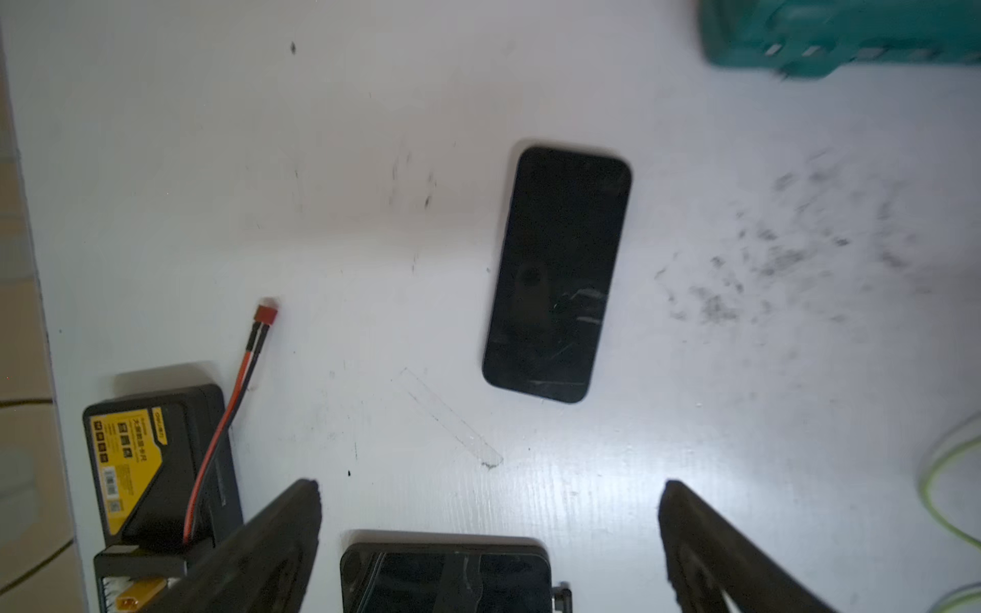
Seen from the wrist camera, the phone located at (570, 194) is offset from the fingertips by five centimetres right.
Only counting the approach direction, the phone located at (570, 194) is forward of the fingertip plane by sixteen centimetres.
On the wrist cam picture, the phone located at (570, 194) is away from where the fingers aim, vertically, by five centimetres up.
